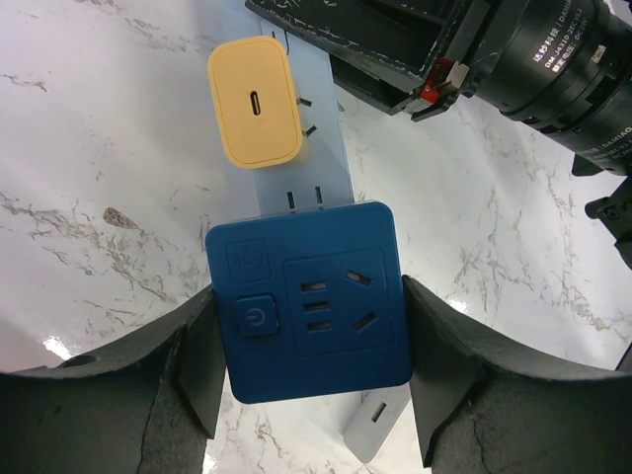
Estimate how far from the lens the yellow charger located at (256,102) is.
131 millimeters.
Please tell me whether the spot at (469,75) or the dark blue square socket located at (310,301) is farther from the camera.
The spot at (469,75).
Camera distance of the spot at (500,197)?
283 millimeters.
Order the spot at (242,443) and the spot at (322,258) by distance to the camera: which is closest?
The spot at (322,258).
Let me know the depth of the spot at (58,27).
162 millimeters.
